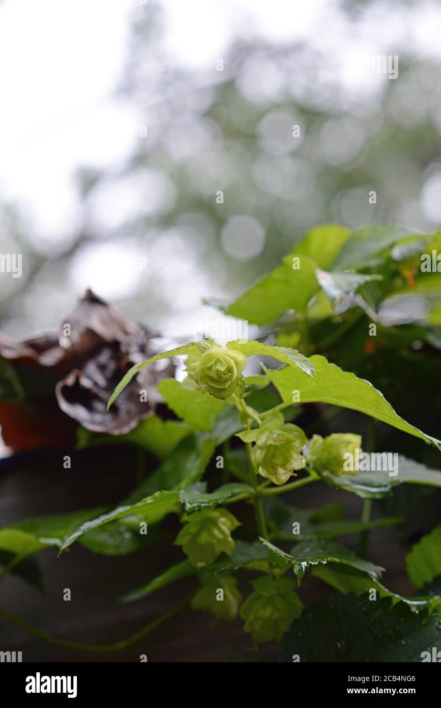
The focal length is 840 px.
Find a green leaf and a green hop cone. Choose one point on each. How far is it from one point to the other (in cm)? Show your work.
Green leaf: pixel (315, 522), depth ≈ 47.2 cm
Green hop cone: pixel (276, 448), depth ≈ 34.4 cm
Offset in the image plane ≈ 6.4 cm
Depth offset = 47.2 - 34.4 = 12.8 cm
Total distance = √(offset in the image plane² + depth offset²) = √(6.4² + 12.8²) = 14.3 cm
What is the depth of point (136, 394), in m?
0.44
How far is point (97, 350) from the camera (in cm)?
46.8
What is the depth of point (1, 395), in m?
0.47
